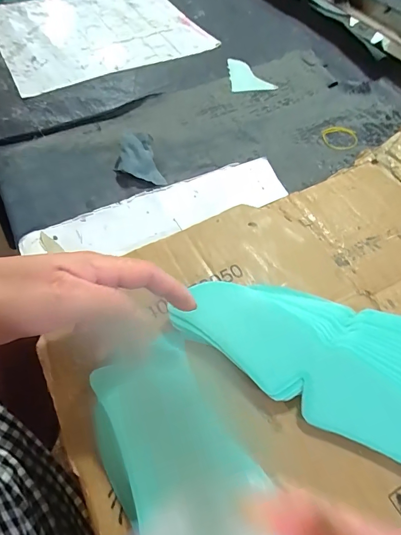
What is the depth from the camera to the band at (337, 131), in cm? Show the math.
Edges: (321, 138), (357, 138)
True span across the view ≈ 4.7 cm
Apparent span = 357 − 321 = 36 px
Focal length ≈ 350 px
Depth = focal length × true span ÷ apparent span = 350 × 4.7 ÷ 36 = 45.7 cm
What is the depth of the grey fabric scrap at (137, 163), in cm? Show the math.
Edges: (141, 133), (141, 180)
True span across the view ≈ 5.6 cm
Apparent span = 180 − 133 = 47 px
Depth = focal length × true span ÷ apparent span = 350 × 5.6 ÷ 47 = 41.7 cm
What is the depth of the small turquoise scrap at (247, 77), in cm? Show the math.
Edges: (231, 86), (278, 86)
True span across the view ≈ 7.4 cm
Apparent span = 278 − 231 = 47 px
Depth = focal length × true span ÷ apparent span = 350 × 7.4 ÷ 47 = 55.1 cm
